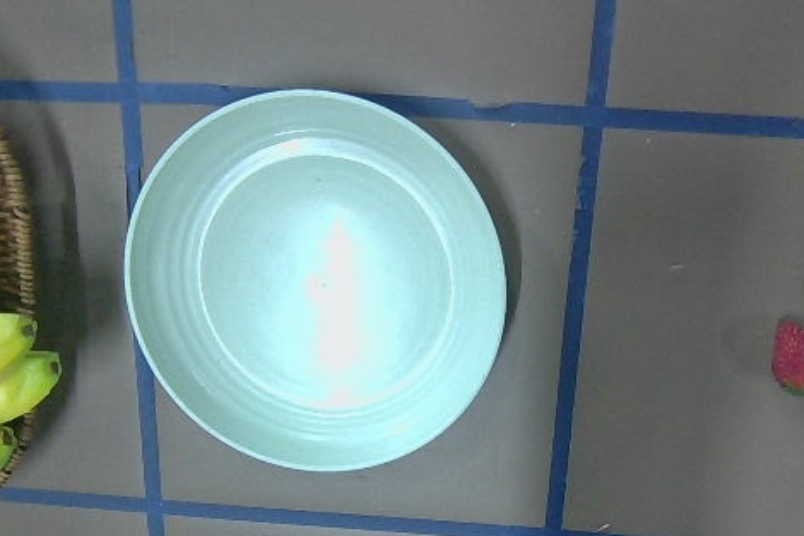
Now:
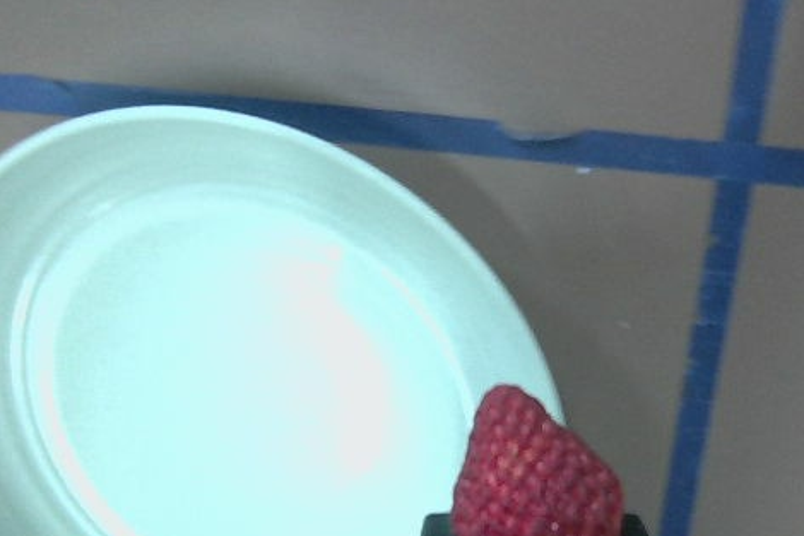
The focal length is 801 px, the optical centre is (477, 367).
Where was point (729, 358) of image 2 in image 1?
[599, 229]
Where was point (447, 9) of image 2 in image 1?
[437, 41]
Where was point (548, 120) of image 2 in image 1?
[492, 98]
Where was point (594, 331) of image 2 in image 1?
[524, 217]
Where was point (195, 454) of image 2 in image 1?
[289, 308]
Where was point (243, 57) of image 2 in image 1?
[326, 69]
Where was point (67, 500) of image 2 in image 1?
[207, 342]
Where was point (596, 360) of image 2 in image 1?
[526, 234]
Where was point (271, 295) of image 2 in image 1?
[339, 202]
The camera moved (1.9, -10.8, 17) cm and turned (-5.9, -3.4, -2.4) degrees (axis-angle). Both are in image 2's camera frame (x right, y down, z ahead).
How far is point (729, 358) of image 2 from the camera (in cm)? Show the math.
Match in image 1: (599, 229)
Lens distortion: small
Corrected for the turn = (599, 229) rotated by (5.9, 3.4, 2.4) degrees = (659, 147)
Parallax in y = 147 - 358 = -211 px
Pixels from centre = 147 - 367 = -220 px
Depth = (focal length · move down - pixels from centre · move ahead) / parallax = (801 · (-10.8) - (-220) · 17) / (-211) = (-8650.8 - (-3740)) / (-211) = -4910.8 / (-211) = 23.3 cm
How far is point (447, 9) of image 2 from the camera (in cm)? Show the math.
Match in image 1: (437, 41)
Lens distortion: small
Corrected for the turn = (437, 41) rotated by (5.9, 3.4, 2.4) degrees = (500, -60)
Parallax in y = -60 - 9 = -69 px
Pixels from centre = -60 - 367 = -427 px
Depth = (focal length · move down - pixels from centre · move ahead) / parallax = (801 · (-10.8) - (-427) · 17) / (-69) = (-8650.8 - (-7259)) / (-69) = -1391.8 / (-69) = 20.2 cm
